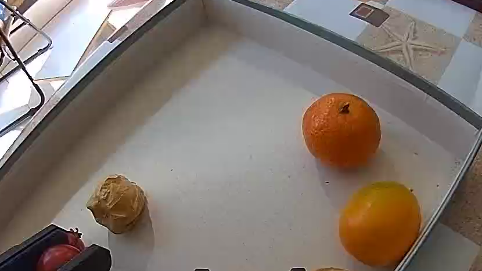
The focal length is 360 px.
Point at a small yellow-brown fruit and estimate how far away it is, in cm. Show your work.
Position in the image: (115, 203)
Opposite edges: (102, 225), (131, 181)
Apparent size = √((131 - 102)² + (225 - 181)²) = 53 px
True size ≈ 2.7 cm
Depth = focal length · true size / apparent size = 360 · 2.7 / 53 = 18.3 cm
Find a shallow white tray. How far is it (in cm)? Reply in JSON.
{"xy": [193, 106], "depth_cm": 21.5}
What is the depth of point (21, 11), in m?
1.25
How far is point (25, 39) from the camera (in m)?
1.24
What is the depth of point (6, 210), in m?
0.21
